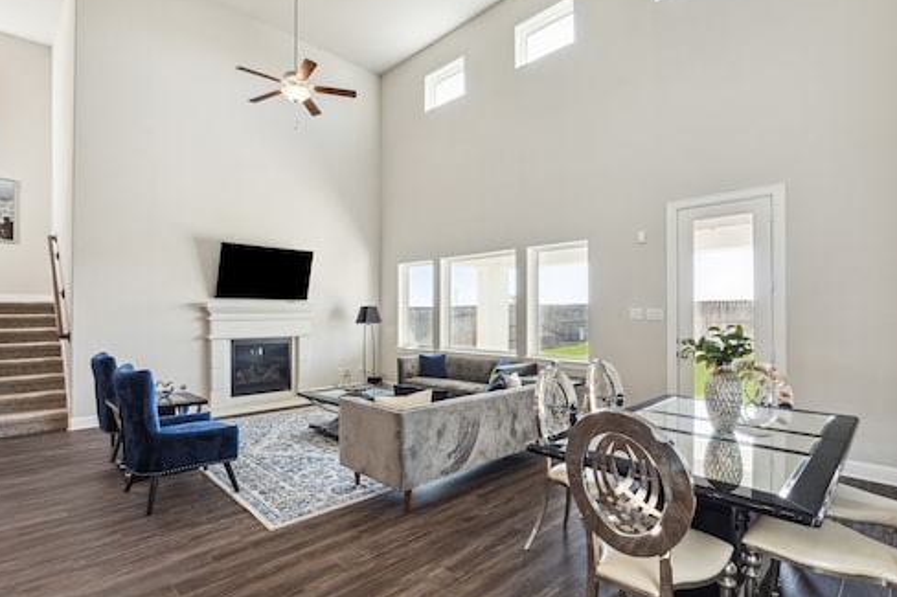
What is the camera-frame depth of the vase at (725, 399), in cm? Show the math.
Edges: (721, 367), (725, 432)
Actual size across the view ≈ 33.2 cm
Apparent size = sqrt((725 - 721)^2 + (432 - 367)^2) = 65 px
Focal length ≈ 480 px
Distance = focal length * actual size / apparent size = 480 * 33.2 / 65 = 245.2 cm
